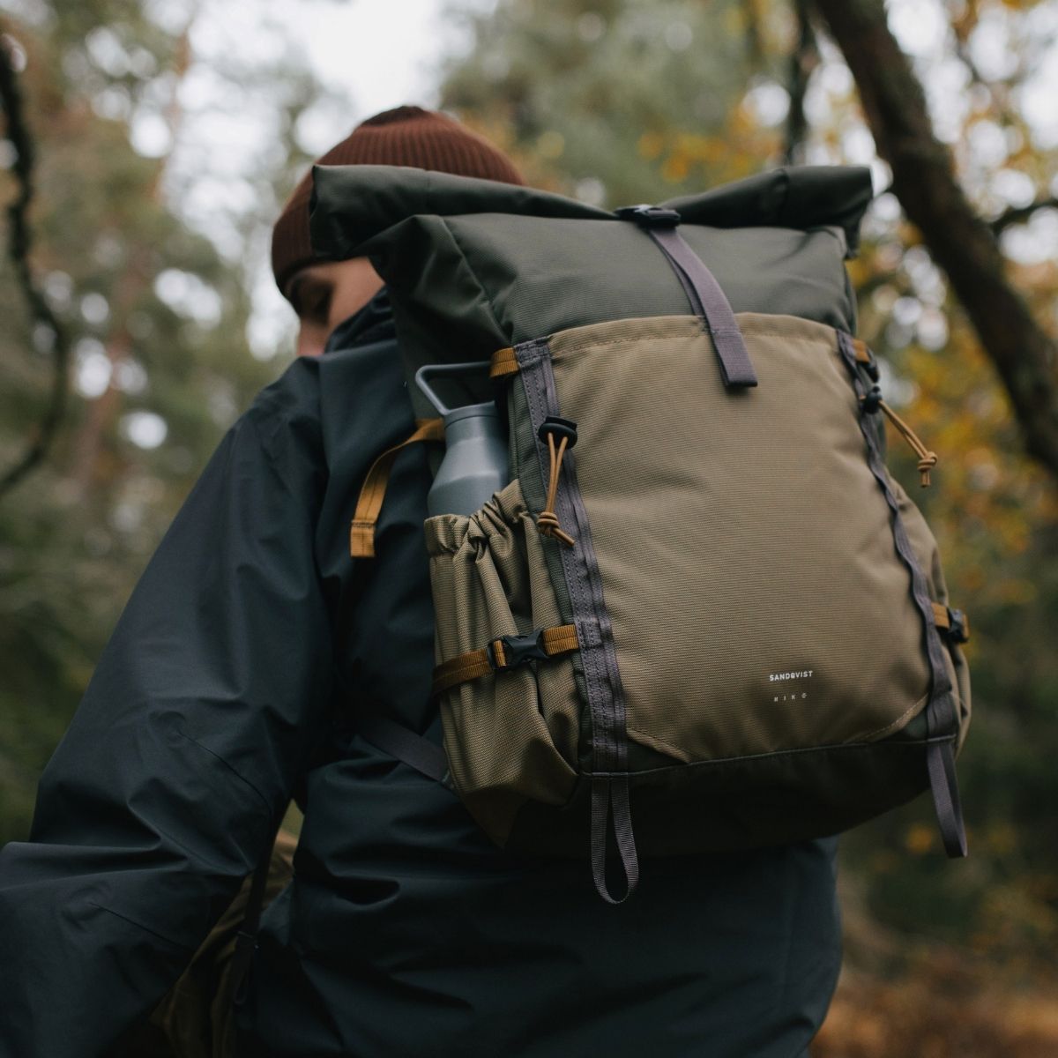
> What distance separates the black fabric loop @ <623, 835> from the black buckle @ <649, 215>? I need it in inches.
I'd say 17.0 inches.
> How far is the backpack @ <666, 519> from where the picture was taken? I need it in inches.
Roughly 42.2 inches from the viewpoint.
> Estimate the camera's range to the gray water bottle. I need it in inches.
44.2 inches.
